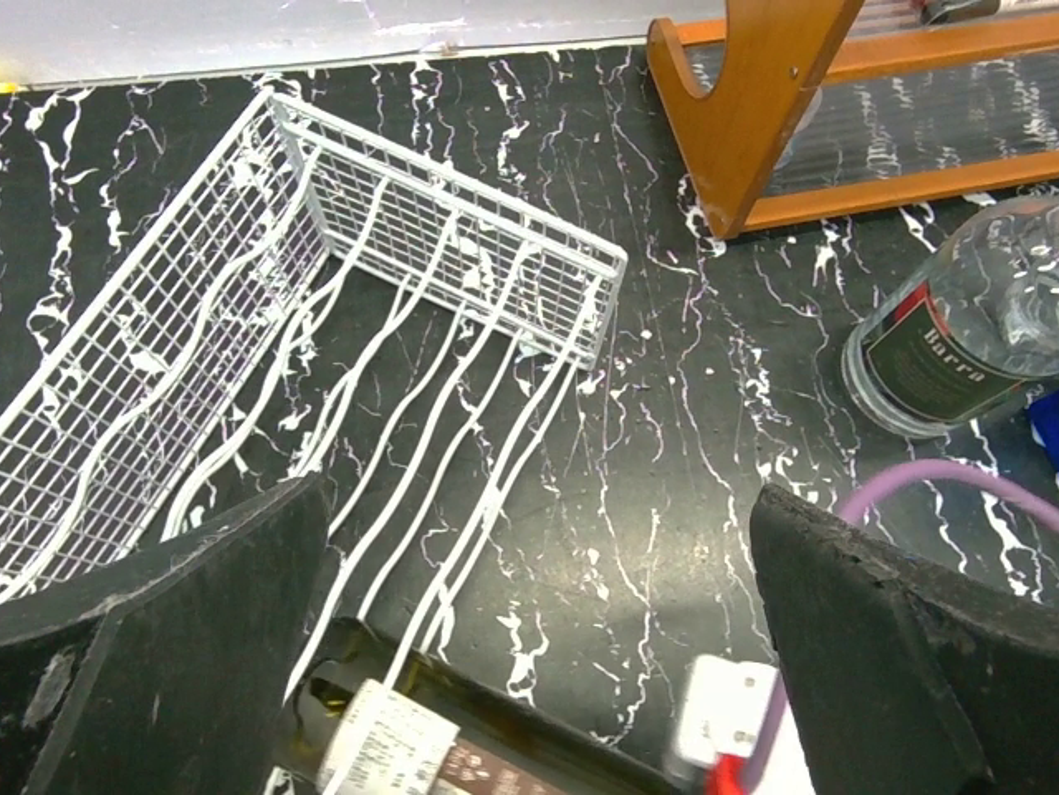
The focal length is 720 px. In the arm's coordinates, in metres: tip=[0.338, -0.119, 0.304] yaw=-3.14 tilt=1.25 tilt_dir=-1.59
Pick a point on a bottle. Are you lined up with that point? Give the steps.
Bottle: pixel (1018, 298)
Where the gripper would land if lowered vertically: (502, 612)
Offset right in the image ≈ 0.245 m
Offset up in the image ≈ 0.137 m
Image right, in the arm's axes = (cos(yaw), sin(yaw)) = (cos(-3.14), sin(-3.14)) = (-1.000, -0.002)
Image up, in the arm's axes = (-sin(yaw), cos(yaw)) = (0.002, -1.000)
Move = offset right × image right + offset up × image up = 0.245 × (-1.000, -0.002) + 0.137 × (0.002, -1.000) = (-0.245, -0.137) m
New position = tip + move = (0.338, -0.119) + (-0.245, -0.137) = (0.093, -0.256) m
Length of the move = √((-0.245)² + (-0.137)²) = 0.281 m
Lined up (within 0.02 m)? 0.281 ≥ 0.02, so no
